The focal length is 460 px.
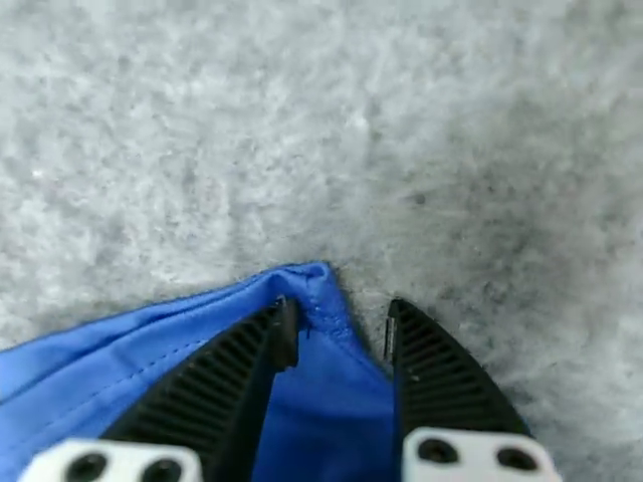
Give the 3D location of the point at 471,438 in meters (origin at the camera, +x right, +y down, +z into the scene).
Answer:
(0.027, 0.034, 0.077)

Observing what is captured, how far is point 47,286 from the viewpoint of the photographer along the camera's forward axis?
0.11 meters

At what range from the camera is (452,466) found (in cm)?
7.2

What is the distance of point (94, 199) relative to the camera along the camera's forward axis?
104mm

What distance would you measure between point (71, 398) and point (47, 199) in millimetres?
55

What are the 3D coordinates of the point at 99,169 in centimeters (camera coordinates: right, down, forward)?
(-4.6, -1.5, 10.1)

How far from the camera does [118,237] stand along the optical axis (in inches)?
4.26

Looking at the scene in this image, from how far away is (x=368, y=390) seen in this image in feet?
0.40

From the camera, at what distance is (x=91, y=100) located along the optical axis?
9.4 cm

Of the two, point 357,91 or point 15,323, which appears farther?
point 15,323

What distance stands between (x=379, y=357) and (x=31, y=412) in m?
0.10

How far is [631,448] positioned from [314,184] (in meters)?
0.13

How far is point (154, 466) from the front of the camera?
0.07 m

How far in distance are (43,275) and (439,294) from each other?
0.10 meters

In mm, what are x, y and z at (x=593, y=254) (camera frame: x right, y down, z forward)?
(68, 5, 110)

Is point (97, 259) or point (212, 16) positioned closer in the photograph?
point (212, 16)

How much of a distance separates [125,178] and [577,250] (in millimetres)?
106

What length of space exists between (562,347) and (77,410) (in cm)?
13.1

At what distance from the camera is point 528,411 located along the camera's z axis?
13.3 centimetres

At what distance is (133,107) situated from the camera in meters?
0.10

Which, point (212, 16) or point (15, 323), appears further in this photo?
point (15, 323)
